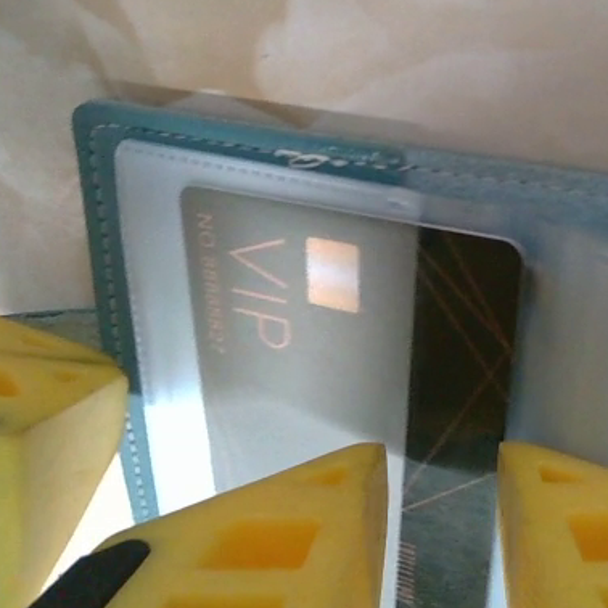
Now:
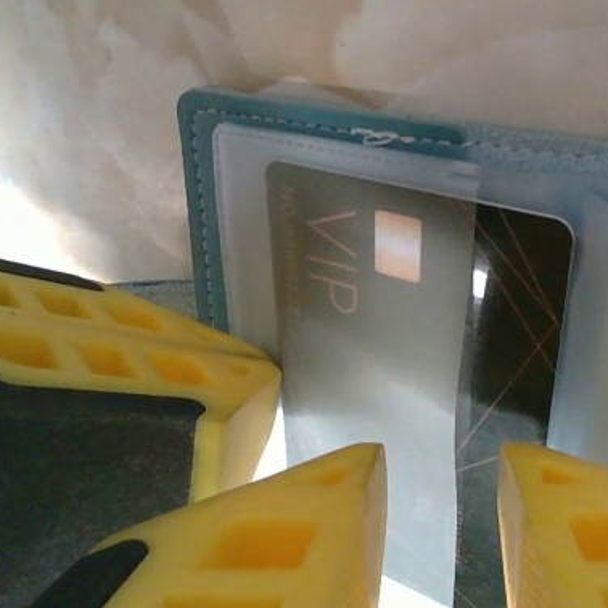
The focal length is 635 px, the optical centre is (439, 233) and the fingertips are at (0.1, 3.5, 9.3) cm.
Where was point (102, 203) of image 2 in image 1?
out of view
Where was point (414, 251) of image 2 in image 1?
[351, 280]
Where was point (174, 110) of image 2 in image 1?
[69, 123]
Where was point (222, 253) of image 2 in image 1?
[129, 282]
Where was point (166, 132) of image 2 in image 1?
[61, 148]
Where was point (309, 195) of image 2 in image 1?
[231, 222]
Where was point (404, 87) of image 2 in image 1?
[335, 104]
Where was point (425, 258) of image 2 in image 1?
[364, 287]
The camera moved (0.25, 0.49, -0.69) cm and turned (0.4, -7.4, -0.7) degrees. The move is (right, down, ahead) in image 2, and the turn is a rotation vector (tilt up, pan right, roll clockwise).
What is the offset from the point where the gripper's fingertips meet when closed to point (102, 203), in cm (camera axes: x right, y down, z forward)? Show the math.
In image 1: out of view, so can't triangulate
Depth ≈ 14.1 cm
Right of the camera = (x − centre x) × depth / focal length = (102 − 439) × 14.1 / 635 = -7.5 cm
Down from the camera = (y − centre y) × depth / focal length = (203 − 233) × 14.1 / 635 = -0.7 cm
From the fingertips = (right, down, depth) − fingertips = (-7.5, -0.7, 14.1) − (0.1, 3.5, 9.3) = (-7.6, -4.2, 4.8) cm
Would closing now pinch that exact spot? no
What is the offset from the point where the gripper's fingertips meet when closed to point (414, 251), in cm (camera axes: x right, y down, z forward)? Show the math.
In image 1: (351, 280)
Lens distortion: small
Corrected for the turn = (351, 280) rotated by (-0.4, 7.4, 0.7) degrees = (433, 283)
Parallax in y = 283 − 251 = 32 px
Pixels from centre = 283 − 233 = 50 px
Depth = (focal length × move down − pixels from centre × move ahead) / parallax = (635 × 0.49 − 50 × (-0.69)) / 32 = (311.15 − (-34.5)) / 32 = 345.65 / 32 = 10.8 cm
Right of the camera = (x − centre x) × depth / focal length = (414 − 439) × 10.8 / 635 = -0.4 cm
Down from the camera = (y − centre y) × depth / focal length = (251 − 233) × 10.8 / 635 = 0.3 cm
From the fingertips = (right, down, depth) − fingertips = (-0.4, 0.3, 10.8) − (0.1, 3.5, 9.3) = (-0.5, -3.2, 1.5) cm
Would closing now pinch that exact spot? no
